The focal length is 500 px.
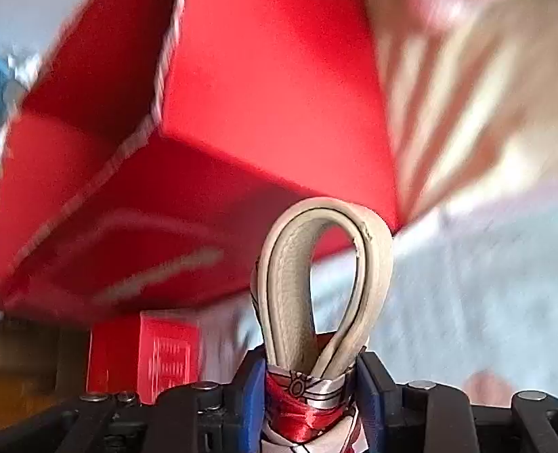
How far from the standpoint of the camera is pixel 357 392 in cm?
12.4

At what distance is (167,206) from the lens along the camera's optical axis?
21.0 cm

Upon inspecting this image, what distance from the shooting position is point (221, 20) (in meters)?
0.189

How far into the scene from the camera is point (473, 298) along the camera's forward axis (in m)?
0.202

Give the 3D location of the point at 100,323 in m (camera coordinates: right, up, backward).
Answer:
(-0.133, -0.071, -0.355)

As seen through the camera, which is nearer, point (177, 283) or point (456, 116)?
point (456, 116)

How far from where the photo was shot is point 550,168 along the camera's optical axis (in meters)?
0.190

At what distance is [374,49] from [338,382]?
22.2cm

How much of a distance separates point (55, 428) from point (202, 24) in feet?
0.494

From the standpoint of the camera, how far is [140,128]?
0.466m

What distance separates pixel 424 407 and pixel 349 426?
40 millimetres

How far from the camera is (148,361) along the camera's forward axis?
0.982 feet

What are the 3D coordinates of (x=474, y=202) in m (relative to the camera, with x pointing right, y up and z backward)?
(0.086, 0.011, -0.213)

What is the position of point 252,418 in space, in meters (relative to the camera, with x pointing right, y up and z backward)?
(-0.006, -0.041, -0.102)

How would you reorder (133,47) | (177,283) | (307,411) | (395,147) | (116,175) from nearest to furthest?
1. (307,411)
2. (116,175)
3. (395,147)
4. (177,283)
5. (133,47)

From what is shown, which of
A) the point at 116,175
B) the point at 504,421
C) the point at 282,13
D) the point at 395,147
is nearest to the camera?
the point at 504,421

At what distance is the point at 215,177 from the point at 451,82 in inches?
5.18

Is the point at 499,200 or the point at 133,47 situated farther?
the point at 133,47

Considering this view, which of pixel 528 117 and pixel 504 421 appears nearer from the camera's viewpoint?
pixel 504 421

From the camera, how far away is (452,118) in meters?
0.233

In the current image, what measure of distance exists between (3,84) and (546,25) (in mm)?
901

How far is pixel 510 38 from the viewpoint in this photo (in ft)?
0.714

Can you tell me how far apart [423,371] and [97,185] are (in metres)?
0.158
